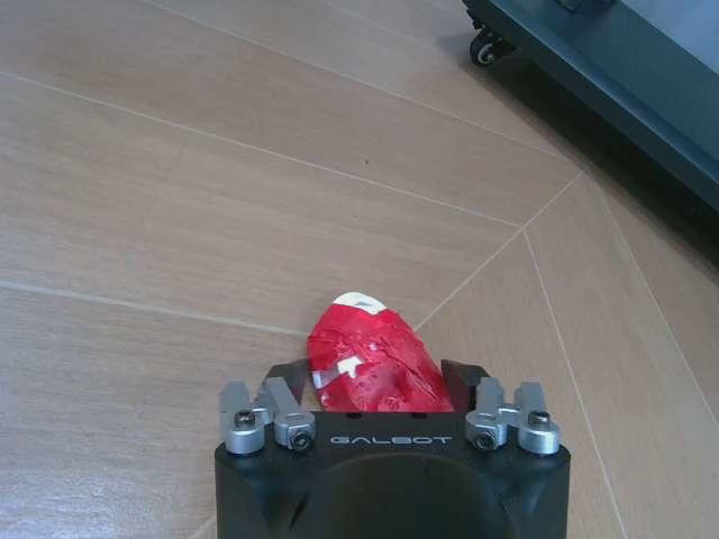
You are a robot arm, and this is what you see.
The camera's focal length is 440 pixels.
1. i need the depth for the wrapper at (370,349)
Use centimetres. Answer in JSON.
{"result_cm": 20.8}
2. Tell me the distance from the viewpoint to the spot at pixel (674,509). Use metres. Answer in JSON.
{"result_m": 0.275}
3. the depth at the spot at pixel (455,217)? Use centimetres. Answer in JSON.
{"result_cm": 35.9}
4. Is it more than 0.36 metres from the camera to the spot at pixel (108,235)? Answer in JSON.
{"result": false}
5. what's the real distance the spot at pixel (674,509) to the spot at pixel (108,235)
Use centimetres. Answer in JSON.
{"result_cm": 37.7}
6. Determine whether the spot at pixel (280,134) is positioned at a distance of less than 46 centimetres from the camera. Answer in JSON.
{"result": true}
